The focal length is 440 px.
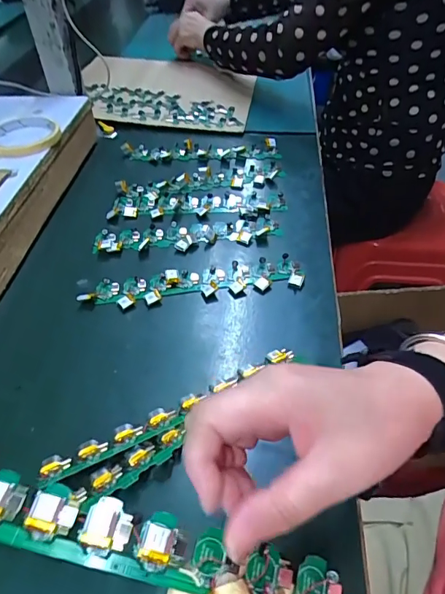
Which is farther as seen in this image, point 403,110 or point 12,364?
point 403,110

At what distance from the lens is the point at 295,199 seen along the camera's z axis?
0.572 meters

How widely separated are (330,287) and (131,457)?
0.263m

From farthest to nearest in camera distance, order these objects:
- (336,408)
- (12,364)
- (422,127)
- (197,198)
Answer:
(422,127) → (197,198) → (12,364) → (336,408)

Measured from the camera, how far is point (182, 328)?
434mm

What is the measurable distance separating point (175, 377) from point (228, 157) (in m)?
0.390

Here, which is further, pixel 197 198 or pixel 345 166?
pixel 345 166

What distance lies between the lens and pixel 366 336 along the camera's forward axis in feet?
2.183

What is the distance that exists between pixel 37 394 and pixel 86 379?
0.042 meters

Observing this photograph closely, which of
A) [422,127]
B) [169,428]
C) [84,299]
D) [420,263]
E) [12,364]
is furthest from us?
[420,263]

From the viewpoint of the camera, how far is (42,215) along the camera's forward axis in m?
0.521

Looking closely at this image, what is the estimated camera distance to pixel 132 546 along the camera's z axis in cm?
21.5

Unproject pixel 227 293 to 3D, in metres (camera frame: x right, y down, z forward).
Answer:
(0.006, -0.003, 0.462)

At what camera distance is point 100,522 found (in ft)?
0.710

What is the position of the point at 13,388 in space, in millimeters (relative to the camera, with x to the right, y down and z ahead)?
(-182, 80, 384)

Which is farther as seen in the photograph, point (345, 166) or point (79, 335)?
point (345, 166)

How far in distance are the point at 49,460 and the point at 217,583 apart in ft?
0.561

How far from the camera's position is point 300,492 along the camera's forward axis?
0.677 feet

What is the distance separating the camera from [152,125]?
72.8 cm

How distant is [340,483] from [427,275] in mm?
822

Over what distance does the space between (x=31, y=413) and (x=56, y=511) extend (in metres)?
0.168

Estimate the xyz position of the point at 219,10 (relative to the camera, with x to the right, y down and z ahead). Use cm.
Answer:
(-0.6, -71.4, 109.7)

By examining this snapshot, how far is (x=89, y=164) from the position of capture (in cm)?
65.2
